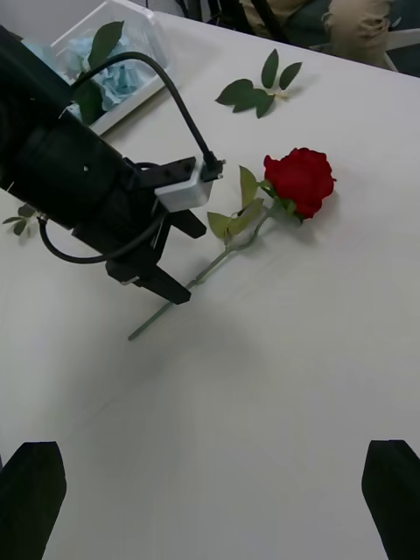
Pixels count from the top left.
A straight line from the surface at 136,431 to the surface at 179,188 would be 10 inches long.
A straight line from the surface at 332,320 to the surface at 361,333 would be 1 inch long.
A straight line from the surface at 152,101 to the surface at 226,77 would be 6 inches long.
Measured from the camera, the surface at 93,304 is 19 inches away.
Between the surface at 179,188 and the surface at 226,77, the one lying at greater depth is the surface at 226,77.
